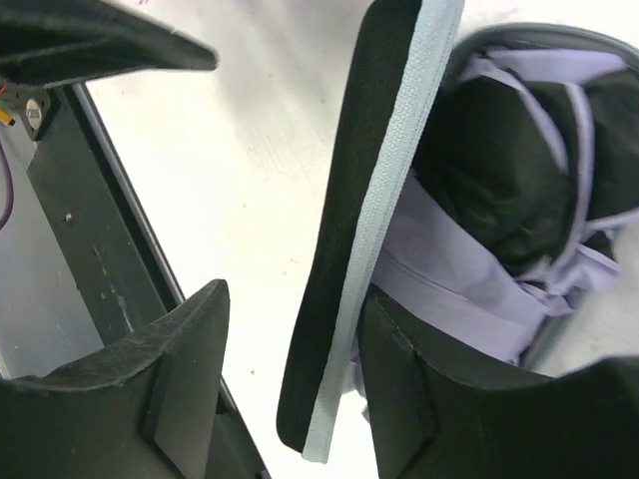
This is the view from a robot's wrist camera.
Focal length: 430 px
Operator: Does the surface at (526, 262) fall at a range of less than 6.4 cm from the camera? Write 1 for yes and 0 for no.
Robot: 0
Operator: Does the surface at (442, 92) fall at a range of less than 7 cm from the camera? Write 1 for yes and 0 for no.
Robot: 0
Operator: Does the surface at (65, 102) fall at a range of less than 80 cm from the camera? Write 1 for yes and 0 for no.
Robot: 1
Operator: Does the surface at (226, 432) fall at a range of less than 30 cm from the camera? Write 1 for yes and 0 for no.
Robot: 0
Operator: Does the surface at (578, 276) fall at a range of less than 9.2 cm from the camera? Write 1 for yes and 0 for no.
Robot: 0
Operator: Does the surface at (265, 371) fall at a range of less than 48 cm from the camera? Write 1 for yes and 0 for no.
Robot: 1
